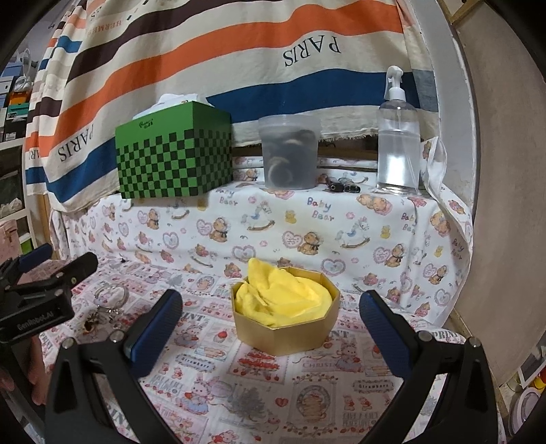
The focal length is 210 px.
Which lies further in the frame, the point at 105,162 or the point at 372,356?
the point at 105,162

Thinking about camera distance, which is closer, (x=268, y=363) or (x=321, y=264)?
(x=268, y=363)

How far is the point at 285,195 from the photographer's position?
26.6 centimetres

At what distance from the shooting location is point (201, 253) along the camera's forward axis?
319mm

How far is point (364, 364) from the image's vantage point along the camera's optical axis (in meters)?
0.159

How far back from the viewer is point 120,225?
34.3 cm

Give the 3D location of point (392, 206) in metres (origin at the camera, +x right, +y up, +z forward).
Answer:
(0.155, 0.031, 0.236)

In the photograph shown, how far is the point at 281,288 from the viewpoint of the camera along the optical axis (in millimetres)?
258

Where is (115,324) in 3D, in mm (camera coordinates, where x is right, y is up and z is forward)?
(-206, -124, 198)

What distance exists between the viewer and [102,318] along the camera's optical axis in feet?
0.657

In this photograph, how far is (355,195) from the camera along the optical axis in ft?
0.825

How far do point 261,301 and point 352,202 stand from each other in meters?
0.167

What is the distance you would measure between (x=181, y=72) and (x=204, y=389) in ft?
1.610

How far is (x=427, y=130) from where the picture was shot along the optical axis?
0.222 metres

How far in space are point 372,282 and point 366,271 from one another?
24 millimetres

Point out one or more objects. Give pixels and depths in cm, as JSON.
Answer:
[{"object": "gold octagonal box", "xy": [287, 328], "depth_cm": 17.2}]

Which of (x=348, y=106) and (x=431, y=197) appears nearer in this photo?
(x=431, y=197)

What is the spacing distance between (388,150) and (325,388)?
1.030 ft
